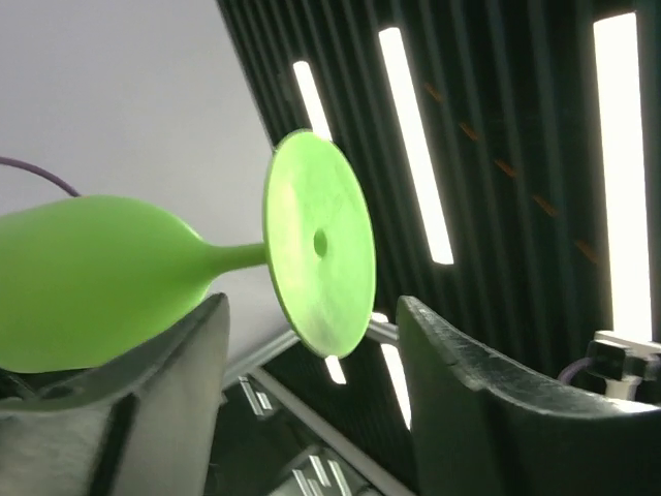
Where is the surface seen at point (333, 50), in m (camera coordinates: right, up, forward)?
(0.012, 1.024, 2.308)

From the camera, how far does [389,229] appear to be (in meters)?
2.579

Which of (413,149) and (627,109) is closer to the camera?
(627,109)

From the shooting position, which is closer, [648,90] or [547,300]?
[648,90]

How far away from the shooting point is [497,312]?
7.234 feet

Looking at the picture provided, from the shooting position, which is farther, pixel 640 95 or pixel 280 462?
pixel 280 462

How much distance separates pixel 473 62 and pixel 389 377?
93.29 inches

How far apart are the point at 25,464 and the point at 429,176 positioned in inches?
85.18

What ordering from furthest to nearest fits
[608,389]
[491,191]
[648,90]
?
[491,191], [648,90], [608,389]

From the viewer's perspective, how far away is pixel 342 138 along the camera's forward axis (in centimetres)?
255.0

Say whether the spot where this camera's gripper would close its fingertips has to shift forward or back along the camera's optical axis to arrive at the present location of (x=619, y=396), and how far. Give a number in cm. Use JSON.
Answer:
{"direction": "forward", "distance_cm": 37.4}

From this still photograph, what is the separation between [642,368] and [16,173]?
0.898 metres

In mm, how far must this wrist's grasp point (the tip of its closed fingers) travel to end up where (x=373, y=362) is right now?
3434

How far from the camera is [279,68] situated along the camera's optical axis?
8.848ft

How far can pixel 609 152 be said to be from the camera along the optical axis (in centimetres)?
140.8

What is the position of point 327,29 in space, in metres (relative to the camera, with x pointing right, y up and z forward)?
(-0.014, 1.112, 2.266)

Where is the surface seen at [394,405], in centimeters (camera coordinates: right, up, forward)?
(48.9, -121.8, 345.4)

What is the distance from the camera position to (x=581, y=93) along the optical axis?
1.517 meters

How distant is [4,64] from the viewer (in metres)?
0.648

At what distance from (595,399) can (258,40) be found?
3012 millimetres

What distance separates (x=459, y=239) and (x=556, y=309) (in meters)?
0.530

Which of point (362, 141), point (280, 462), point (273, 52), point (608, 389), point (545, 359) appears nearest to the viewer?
point (608, 389)

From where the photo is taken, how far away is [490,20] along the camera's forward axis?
155.3cm

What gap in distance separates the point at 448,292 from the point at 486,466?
2.445 meters

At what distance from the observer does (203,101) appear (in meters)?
0.822

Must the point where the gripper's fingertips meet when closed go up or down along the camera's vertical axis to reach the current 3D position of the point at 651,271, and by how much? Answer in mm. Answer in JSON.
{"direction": "down", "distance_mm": 56}

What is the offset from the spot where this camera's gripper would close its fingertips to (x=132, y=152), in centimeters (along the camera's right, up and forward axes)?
(-33.8, 18.5, 61.5)
